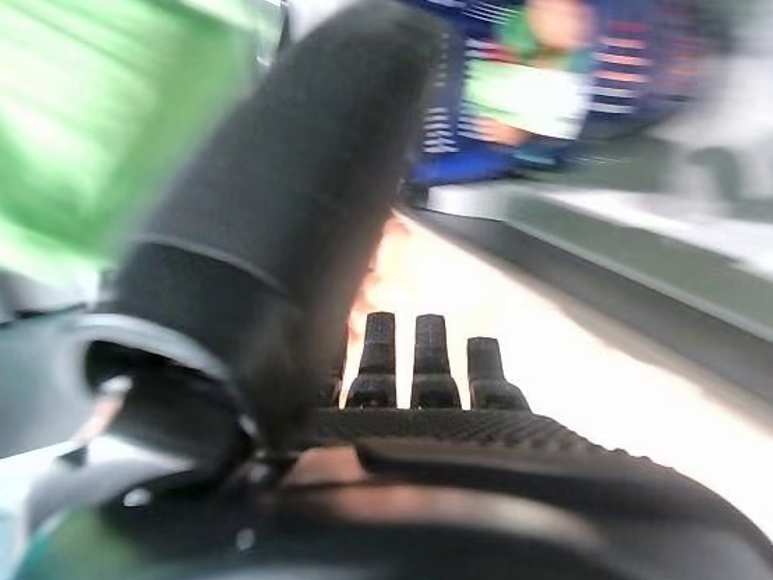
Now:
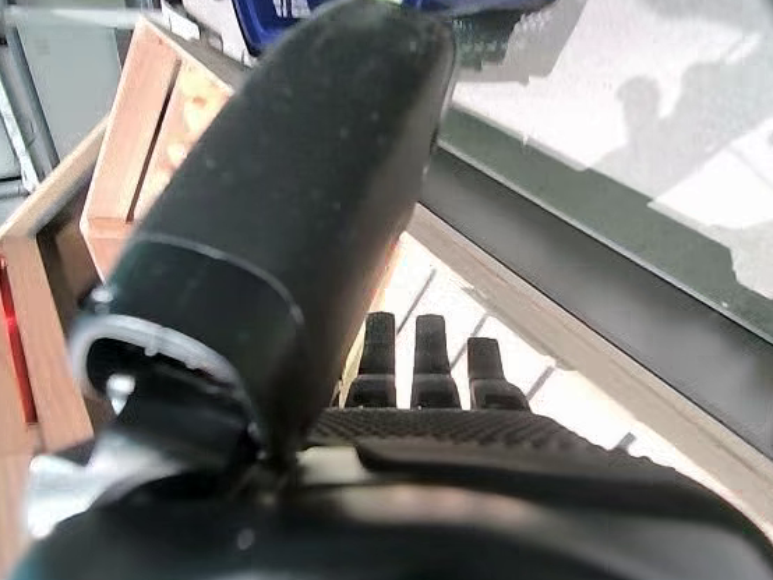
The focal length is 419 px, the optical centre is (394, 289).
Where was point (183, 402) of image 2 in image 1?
on the gripper
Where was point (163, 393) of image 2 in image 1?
on the gripper
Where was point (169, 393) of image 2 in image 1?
on the gripper
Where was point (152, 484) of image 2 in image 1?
on the gripper
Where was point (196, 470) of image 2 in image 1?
on the gripper
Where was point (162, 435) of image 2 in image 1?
on the gripper
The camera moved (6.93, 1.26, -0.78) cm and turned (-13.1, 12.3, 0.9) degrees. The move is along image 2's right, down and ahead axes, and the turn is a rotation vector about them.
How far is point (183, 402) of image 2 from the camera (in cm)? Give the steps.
In image 1: it moves with the camera, so can't triangulate
Depth ≈ 5.5 cm
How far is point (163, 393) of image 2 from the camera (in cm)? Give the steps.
In image 1: it moves with the camera, so can't triangulate
Depth ≈ 5.5 cm
